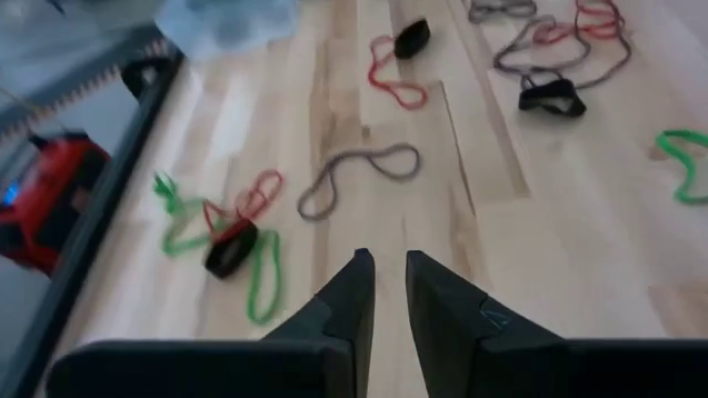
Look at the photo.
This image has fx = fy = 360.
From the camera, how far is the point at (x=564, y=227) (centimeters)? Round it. Estimated at 25 cm.
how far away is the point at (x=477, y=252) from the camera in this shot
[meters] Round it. The depth is 0.26 m.
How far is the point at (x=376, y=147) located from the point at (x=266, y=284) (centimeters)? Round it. Around 16 cm.
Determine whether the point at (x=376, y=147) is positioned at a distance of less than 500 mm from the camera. Yes
